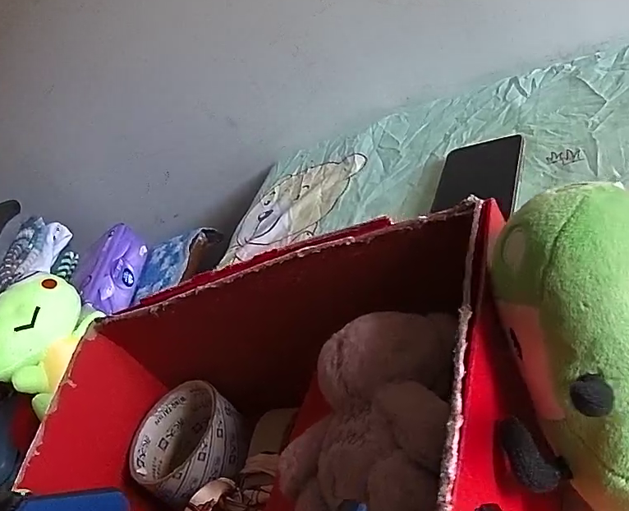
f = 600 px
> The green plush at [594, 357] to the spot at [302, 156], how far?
594 mm
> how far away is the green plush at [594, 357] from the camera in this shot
182 mm
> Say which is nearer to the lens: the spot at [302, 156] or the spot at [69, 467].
the spot at [69, 467]
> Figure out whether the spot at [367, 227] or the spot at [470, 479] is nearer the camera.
the spot at [470, 479]
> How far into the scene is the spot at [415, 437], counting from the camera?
232 mm
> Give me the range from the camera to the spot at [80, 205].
954 mm
